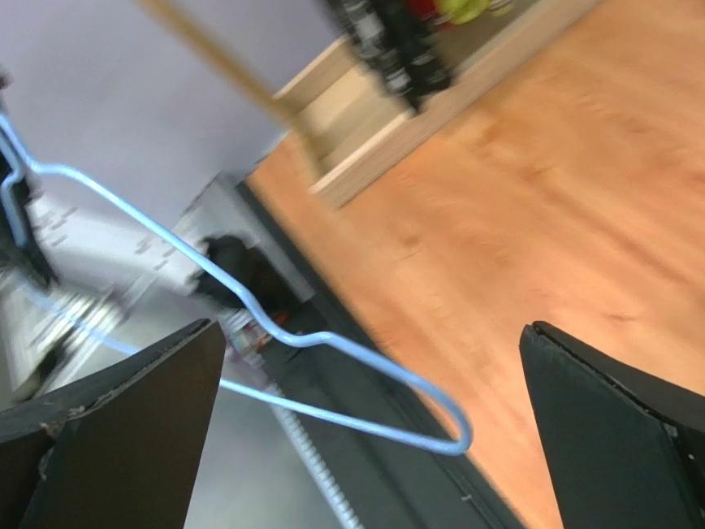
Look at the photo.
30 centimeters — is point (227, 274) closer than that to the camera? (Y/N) N
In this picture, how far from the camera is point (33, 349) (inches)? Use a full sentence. The camera is separated from point (33, 349) by 42.9 inches.
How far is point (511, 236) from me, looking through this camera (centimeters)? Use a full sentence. The distance between the lens and point (511, 236) is 59.9 centimeters.
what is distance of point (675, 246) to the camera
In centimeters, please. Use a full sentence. Along the camera's viewing axis, point (675, 246) is 49.8 centimeters out.
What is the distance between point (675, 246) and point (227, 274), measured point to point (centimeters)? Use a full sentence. In the real scene, point (675, 246) and point (227, 274) are separated by 46.4 centimeters, point to point.
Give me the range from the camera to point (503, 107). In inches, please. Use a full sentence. From where the picture was taken, point (503, 107) is about 26.3 inches away.
